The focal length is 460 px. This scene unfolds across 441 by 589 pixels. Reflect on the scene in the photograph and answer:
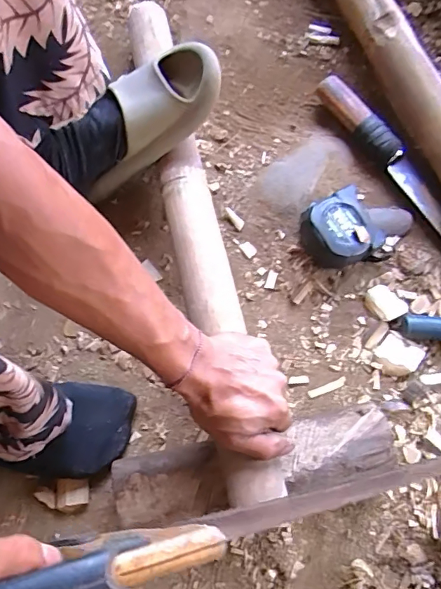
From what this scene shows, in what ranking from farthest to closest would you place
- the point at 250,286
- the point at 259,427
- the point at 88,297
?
the point at 250,286, the point at 259,427, the point at 88,297

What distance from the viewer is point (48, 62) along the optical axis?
0.422m

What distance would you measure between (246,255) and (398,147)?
0.233 meters

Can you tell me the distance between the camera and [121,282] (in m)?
0.317

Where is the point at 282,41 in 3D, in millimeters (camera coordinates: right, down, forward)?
(86, -348, 664)

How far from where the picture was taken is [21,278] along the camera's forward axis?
0.293 m

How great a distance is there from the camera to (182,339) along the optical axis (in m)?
0.360

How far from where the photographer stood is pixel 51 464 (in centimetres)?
47.3

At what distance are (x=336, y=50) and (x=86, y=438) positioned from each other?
1.995ft

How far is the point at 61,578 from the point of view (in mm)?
250

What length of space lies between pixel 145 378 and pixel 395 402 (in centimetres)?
28.0

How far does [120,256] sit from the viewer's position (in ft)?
1.046

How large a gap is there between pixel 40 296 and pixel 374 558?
16.30 inches

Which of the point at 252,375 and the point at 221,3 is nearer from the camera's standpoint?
the point at 252,375

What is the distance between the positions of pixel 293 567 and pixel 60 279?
1.220ft

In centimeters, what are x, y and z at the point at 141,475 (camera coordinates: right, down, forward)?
(-7.5, 17.3, 42.4)

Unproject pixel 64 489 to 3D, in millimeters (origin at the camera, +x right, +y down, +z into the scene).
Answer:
(-166, 209, 474)

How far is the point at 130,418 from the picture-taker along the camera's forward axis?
1.606ft

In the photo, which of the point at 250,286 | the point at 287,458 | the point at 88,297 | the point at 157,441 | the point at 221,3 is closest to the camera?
the point at 88,297

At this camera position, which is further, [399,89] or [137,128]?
[399,89]

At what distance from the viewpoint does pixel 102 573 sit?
255 millimetres

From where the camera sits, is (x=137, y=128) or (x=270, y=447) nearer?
(x=270, y=447)

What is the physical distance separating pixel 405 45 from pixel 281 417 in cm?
49.0
